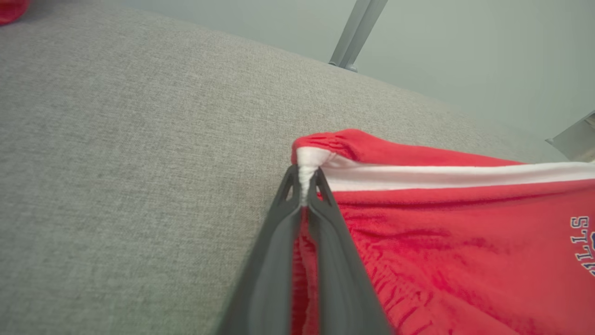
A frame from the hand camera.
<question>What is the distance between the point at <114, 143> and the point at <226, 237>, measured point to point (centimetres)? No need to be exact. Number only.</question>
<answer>8</answer>
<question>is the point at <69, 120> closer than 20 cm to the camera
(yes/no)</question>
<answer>yes</answer>
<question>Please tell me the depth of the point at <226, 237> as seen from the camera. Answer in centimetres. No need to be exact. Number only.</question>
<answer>11</answer>
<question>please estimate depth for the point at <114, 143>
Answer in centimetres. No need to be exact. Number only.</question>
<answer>12</answer>
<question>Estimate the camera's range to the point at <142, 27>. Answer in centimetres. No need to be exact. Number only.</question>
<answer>20</answer>
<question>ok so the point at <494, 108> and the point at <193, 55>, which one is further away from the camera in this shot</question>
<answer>point at <494, 108></answer>
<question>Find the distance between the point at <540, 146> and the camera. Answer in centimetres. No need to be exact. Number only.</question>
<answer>37</answer>
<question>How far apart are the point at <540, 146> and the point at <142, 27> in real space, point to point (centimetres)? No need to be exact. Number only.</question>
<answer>58</answer>
